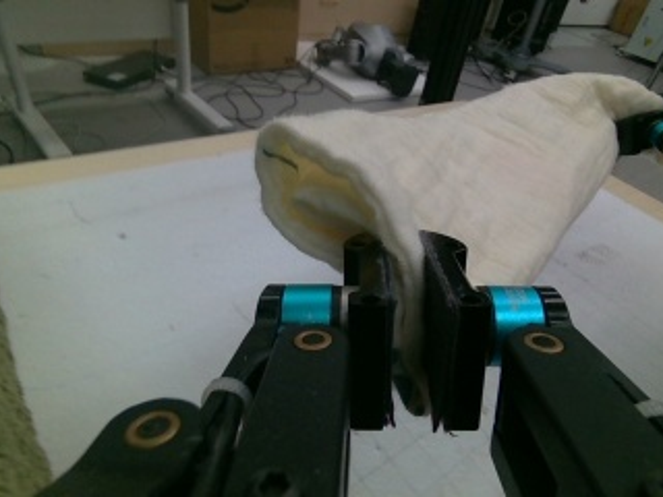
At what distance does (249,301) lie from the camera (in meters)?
0.317

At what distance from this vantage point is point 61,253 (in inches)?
12.92

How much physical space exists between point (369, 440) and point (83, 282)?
8.44 inches

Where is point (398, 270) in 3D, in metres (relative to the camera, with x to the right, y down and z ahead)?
(0.015, 0.005, 0.097)

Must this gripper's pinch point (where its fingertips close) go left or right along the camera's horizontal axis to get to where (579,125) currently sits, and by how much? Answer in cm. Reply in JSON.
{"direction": "right", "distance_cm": 12.1}

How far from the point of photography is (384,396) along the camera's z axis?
8.1 cm

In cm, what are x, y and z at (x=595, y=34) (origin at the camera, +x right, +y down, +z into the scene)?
(274.1, -222.7, 448.3)

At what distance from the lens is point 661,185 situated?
6.870 feet

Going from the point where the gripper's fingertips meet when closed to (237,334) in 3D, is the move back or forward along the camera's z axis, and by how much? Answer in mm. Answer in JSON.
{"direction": "forward", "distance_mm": 181}

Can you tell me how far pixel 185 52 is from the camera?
1.842 m

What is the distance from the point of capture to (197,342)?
285 mm

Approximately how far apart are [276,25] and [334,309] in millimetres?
2566

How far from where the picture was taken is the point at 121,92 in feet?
6.642

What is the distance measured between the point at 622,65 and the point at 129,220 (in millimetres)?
4604

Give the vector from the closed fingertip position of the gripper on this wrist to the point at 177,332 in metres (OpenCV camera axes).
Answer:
(-0.113, 0.045, 0.176)

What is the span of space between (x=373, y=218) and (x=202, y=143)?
1.435 ft

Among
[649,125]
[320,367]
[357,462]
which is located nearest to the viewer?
[320,367]

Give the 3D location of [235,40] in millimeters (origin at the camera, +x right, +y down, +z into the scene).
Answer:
(-477, -1039, 2265)

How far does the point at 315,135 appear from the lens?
0.115 metres

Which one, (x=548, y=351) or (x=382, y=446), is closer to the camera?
(x=548, y=351)

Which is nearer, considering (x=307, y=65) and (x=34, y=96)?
(x=34, y=96)

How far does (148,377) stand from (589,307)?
0.334 meters

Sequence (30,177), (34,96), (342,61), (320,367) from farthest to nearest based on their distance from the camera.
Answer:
(342,61) > (34,96) > (30,177) > (320,367)

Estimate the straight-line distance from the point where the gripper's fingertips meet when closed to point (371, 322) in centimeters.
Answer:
3.6

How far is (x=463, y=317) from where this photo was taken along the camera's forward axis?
7.5cm

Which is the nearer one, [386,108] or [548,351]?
[548,351]

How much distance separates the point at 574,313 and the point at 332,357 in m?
0.348
